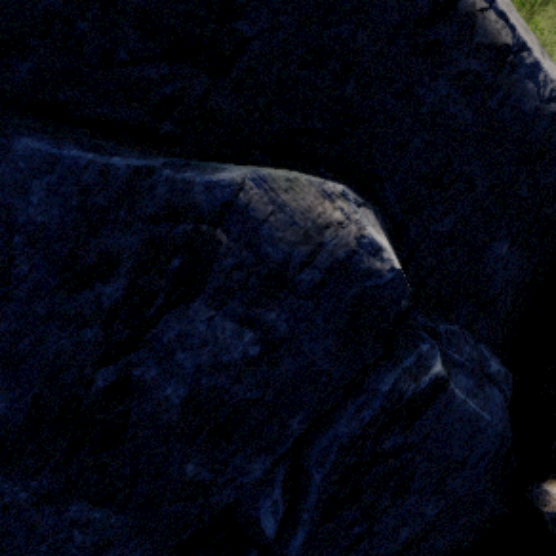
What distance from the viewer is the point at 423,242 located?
252cm

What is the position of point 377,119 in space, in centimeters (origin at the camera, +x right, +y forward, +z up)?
(38, 220, 59)

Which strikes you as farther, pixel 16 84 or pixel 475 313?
pixel 475 313

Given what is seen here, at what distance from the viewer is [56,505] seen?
179cm

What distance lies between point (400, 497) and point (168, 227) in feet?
4.70

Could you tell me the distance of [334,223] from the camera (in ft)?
6.54

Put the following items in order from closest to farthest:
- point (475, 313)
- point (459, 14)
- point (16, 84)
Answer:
point (16, 84) < point (459, 14) < point (475, 313)

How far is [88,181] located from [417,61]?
1.28m

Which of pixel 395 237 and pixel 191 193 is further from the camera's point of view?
pixel 395 237

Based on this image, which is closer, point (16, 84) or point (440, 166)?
point (16, 84)

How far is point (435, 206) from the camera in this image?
2.48m

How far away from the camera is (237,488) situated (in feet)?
6.58

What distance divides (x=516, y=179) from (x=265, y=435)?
5.38 ft

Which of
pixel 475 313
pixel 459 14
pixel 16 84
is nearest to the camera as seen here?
pixel 16 84

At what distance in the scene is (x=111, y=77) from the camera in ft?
5.93

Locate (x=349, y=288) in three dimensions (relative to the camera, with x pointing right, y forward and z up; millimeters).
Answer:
(255, 2033, -32)

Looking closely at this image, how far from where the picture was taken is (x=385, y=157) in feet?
7.47

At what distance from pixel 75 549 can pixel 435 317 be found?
1.61 meters

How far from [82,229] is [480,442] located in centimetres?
184

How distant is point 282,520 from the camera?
7.17 feet

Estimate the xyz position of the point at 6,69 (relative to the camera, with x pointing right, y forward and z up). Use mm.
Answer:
(-688, 1698, 550)

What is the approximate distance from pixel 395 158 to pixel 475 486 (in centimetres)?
150

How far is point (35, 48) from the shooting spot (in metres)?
1.70
